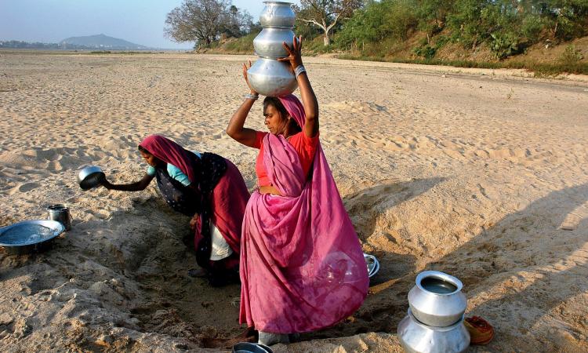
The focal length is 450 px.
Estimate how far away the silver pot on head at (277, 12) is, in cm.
244.1
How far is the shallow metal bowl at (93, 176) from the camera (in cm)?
358.8
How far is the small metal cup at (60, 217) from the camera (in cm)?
360.7
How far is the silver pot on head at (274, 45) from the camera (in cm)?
240.8
